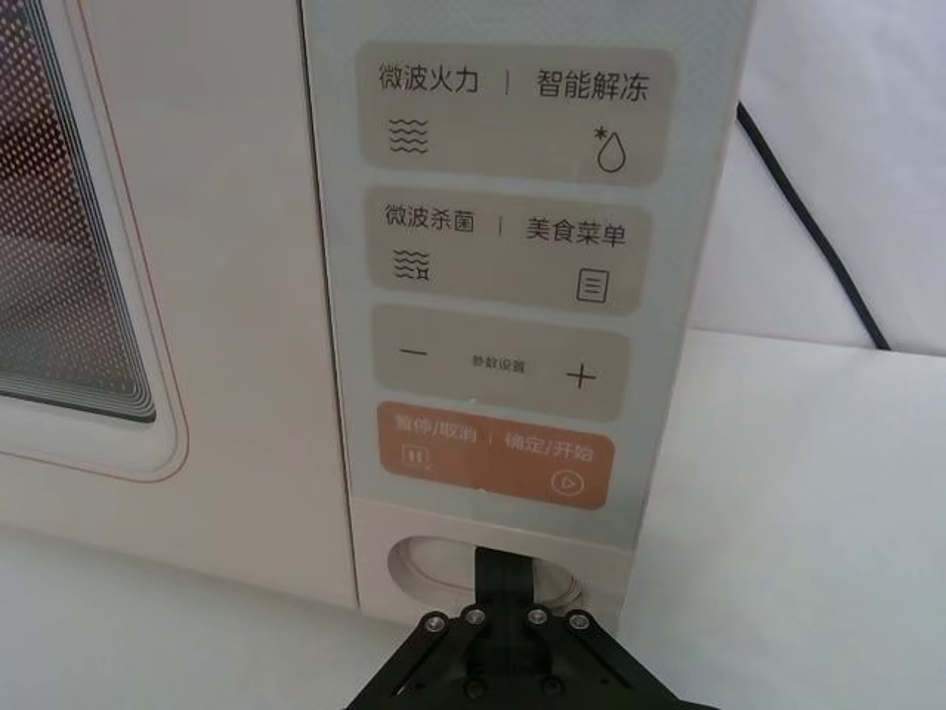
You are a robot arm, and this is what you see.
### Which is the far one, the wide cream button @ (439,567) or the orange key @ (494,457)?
the wide cream button

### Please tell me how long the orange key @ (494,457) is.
5.9cm

